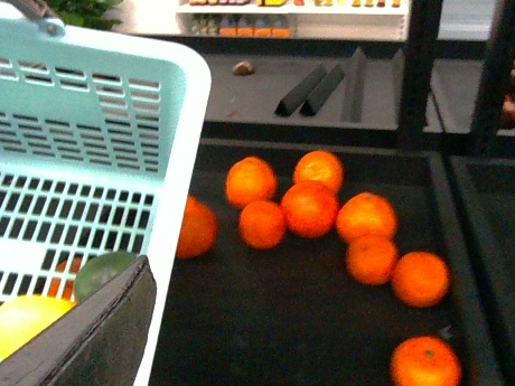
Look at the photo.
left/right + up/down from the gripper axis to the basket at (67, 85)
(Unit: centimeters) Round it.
Move the gripper 21 centimeters left and 7 centimeters down.

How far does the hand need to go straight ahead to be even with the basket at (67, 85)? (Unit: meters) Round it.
Roughly 0.30 meters.

